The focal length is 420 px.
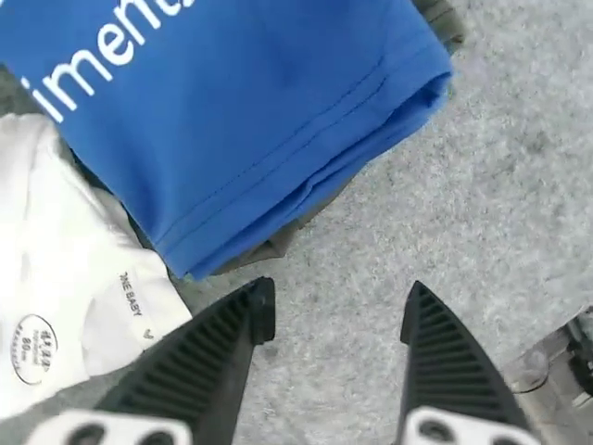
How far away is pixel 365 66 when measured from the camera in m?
0.149

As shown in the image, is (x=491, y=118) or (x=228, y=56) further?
(x=491, y=118)

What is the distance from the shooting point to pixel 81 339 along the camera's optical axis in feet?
0.641

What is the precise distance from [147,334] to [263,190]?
0.326 feet

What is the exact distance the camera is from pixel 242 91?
0.153 meters

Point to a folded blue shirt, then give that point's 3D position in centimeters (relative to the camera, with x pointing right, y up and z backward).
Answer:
(233, 111), at (-2.7, 4.1, -15.4)

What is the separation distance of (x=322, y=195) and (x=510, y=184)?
12.5cm

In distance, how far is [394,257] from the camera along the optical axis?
8.99 inches

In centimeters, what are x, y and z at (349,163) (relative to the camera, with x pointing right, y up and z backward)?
(1.7, 2.2, -15.7)

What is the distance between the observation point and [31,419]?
218 millimetres

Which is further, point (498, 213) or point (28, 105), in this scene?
point (498, 213)

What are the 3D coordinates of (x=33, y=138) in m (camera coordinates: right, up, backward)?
(-0.117, 0.036, -0.180)

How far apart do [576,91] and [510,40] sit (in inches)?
1.86

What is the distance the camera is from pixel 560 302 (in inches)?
9.62

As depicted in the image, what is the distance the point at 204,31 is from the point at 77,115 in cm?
5.4

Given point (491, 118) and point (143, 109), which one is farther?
point (491, 118)

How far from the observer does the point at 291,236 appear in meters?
0.204

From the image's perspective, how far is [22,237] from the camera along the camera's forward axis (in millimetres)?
181

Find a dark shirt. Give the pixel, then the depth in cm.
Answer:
[279,242], 20.0 cm
